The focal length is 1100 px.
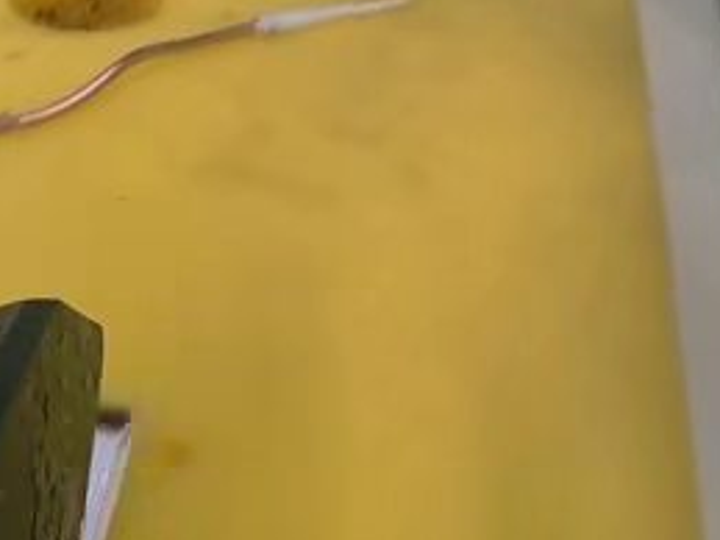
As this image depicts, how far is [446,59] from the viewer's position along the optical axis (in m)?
0.285

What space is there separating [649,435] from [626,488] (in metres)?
0.013

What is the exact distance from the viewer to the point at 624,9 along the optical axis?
309 mm

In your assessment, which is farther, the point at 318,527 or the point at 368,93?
the point at 368,93

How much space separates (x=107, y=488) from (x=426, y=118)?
0.127 m

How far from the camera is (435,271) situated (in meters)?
0.231

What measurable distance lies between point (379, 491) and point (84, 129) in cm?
11.6

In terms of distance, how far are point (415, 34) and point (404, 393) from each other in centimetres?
12.0

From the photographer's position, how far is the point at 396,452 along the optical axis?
0.199 m

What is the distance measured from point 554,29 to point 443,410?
0.447ft

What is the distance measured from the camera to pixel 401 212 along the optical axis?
0.797ft

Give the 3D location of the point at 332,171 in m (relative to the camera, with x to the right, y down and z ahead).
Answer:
(-0.006, -0.023, 0.251)

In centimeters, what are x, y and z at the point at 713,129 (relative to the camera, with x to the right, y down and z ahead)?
(9.1, -3.6, 28.3)

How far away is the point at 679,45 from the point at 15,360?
0.870 ft

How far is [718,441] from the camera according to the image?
0.695 ft

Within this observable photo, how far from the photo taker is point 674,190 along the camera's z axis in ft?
0.860

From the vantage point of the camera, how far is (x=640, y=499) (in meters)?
0.197

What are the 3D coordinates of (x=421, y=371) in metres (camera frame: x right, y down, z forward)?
(0.012, 0.019, 0.212)

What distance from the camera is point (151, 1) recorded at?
293mm
